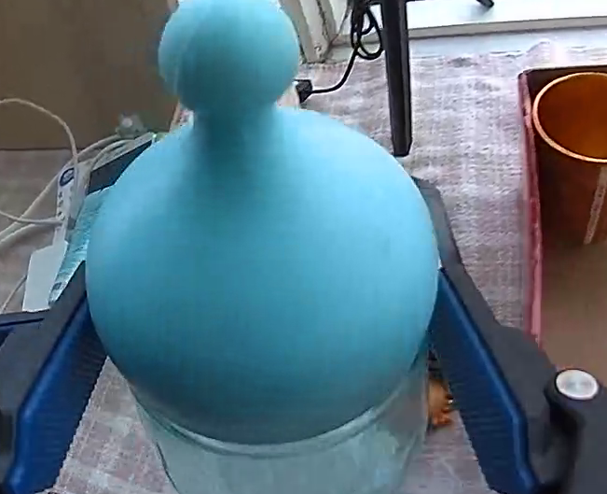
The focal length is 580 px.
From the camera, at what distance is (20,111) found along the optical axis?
20.30 inches

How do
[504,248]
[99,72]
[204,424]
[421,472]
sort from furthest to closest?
1. [99,72]
2. [504,248]
3. [421,472]
4. [204,424]

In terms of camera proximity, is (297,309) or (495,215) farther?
(495,215)

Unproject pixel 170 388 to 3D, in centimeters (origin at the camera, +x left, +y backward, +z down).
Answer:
(2.1, -9.2, 2.4)

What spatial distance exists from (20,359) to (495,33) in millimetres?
492

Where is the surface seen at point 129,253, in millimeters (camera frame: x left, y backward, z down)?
(28, -90, 2)

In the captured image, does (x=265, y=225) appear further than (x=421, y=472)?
No

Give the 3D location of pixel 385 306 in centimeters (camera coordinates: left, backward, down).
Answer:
(-1.3, -9.2, 1.0)

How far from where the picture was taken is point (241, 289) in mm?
85

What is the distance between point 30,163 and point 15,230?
0.336ft

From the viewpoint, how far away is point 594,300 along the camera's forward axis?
29.7cm

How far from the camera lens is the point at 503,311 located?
12.50 inches

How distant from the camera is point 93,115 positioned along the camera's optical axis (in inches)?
19.32

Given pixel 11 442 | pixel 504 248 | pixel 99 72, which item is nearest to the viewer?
pixel 11 442

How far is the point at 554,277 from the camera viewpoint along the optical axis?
31.4cm

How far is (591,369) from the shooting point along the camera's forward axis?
275 mm

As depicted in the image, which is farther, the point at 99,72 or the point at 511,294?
the point at 99,72

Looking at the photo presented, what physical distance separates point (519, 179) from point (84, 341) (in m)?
0.336

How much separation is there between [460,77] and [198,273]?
0.417 metres

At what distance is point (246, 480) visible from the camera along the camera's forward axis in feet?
0.374

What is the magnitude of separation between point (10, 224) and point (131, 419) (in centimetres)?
25.5

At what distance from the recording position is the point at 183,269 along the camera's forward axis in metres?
0.086

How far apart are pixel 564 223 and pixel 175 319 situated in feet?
0.942
